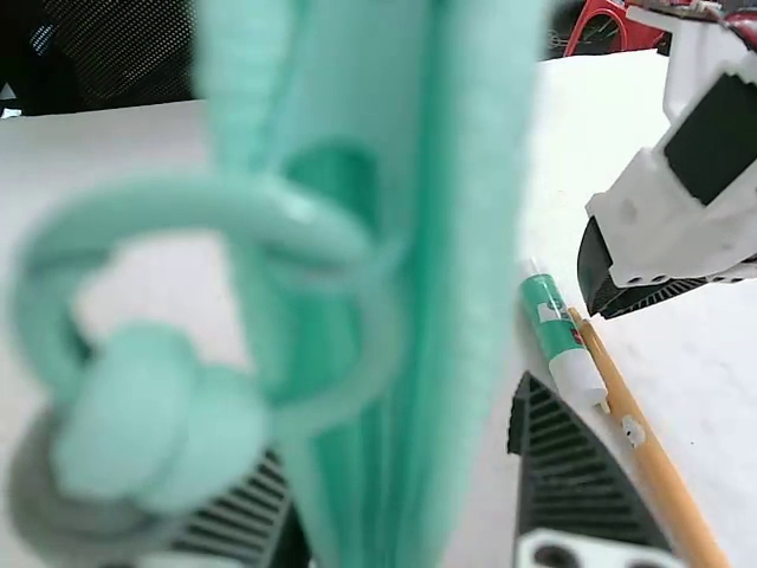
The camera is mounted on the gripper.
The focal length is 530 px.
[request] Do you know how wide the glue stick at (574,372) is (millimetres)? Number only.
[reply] 17
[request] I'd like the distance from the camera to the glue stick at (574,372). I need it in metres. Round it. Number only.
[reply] 0.22
